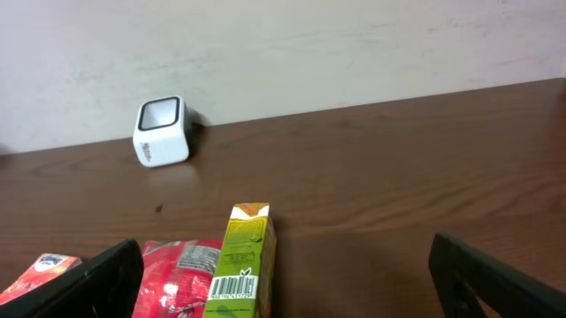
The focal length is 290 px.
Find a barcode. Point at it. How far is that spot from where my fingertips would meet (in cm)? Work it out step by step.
Where the fingertips would meet: at (279, 263), depth: about 9.5 cm
Barcode: at (231, 287), depth: about 21.5 cm
Forward = object depth - fingertip depth = 21.5 - 9.5 = 12.0 cm
Right of the fingertips: about -3.7 cm
Down from the fingertips: about 6.3 cm
Distance = sqrt(forward^2 + right^2 + down^2) = sqrt(12.0^2 + (-3.7)^2 + 6.3^2) = 14.0 cm
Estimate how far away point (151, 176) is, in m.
0.49
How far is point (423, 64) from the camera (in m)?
0.56
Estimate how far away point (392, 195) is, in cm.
35.7
